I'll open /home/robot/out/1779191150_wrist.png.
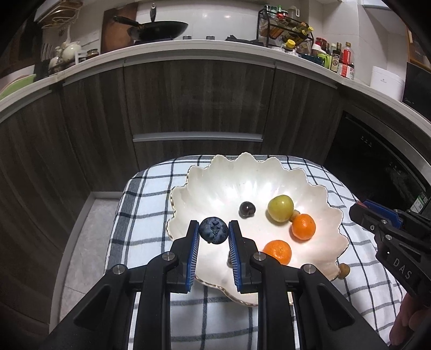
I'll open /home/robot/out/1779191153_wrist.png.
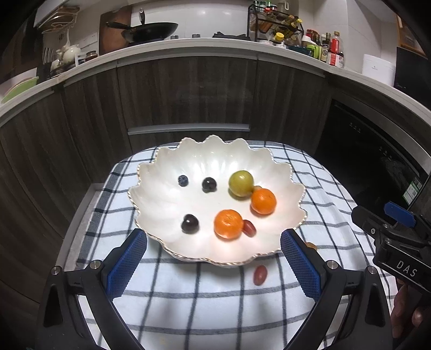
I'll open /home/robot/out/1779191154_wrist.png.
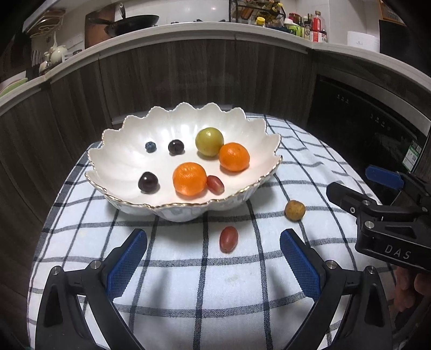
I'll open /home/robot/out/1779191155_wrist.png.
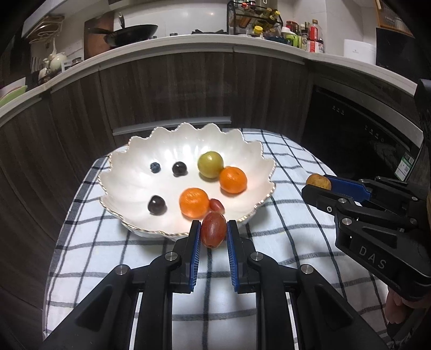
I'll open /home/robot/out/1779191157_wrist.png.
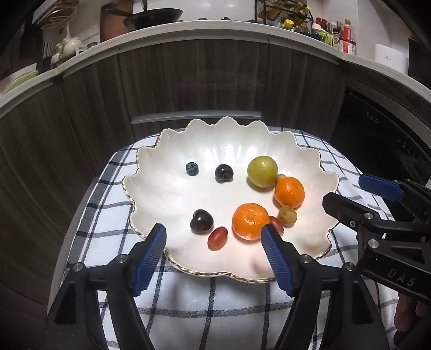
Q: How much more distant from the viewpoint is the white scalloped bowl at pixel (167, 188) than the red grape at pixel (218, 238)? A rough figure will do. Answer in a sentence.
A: The white scalloped bowl at pixel (167, 188) is farther by 7 cm.
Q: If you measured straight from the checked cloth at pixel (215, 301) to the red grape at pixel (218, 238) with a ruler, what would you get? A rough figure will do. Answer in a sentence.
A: I'd say 7 cm.
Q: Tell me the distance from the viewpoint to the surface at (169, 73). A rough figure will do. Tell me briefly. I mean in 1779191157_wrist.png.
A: Somewhere near 53 cm.
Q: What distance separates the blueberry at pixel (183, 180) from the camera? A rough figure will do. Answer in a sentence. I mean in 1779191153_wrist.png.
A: The blueberry at pixel (183, 180) sits about 33 cm away.
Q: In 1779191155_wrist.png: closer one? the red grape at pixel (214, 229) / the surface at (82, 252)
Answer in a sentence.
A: The closer one is the red grape at pixel (214, 229).
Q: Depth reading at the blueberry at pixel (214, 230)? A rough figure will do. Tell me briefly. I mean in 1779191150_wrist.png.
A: 12 cm.
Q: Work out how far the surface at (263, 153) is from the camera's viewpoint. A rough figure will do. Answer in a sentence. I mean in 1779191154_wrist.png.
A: The surface at (263, 153) sits about 24 cm away.
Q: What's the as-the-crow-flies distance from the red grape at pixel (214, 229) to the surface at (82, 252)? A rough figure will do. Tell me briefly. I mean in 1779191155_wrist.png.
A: Roughly 23 cm in a straight line.
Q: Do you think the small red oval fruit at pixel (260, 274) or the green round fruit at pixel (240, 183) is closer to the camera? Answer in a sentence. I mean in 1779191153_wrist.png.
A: That's the small red oval fruit.
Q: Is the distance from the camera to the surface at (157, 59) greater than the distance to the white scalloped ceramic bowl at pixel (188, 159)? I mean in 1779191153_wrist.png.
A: Yes
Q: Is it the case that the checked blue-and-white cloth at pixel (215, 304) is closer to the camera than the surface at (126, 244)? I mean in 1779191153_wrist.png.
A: No
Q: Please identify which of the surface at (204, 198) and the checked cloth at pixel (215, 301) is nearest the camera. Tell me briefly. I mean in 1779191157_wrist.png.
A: Closer: the checked cloth at pixel (215, 301)
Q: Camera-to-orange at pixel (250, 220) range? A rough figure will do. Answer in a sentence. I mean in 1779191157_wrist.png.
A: The camera is 18 cm from the orange at pixel (250, 220).
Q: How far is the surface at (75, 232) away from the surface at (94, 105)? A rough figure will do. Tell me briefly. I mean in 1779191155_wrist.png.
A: Roughly 67 cm in a straight line.
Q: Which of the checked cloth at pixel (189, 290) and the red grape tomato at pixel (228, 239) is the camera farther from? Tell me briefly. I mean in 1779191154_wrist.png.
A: Farther: the red grape tomato
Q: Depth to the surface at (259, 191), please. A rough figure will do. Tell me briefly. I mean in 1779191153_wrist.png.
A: Close to 27 cm.
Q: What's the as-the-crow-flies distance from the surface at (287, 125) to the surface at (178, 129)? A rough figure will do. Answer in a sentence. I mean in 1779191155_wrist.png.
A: That's roughly 67 cm.
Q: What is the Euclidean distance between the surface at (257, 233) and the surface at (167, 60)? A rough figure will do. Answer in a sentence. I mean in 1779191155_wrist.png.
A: It's about 69 cm.
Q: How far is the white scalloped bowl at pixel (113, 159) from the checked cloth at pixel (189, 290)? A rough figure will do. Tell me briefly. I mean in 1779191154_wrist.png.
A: Somewhere around 23 cm.
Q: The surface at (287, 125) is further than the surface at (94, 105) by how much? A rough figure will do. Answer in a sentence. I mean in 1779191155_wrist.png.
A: I'd say 22 cm.
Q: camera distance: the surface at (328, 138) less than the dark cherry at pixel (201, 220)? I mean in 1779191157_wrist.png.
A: No
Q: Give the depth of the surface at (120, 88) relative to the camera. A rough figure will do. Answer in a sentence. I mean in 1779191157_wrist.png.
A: The surface at (120, 88) sits about 54 cm away.
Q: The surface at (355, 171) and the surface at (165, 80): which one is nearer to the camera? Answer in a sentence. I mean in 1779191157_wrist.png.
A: The surface at (355, 171) sits closer.
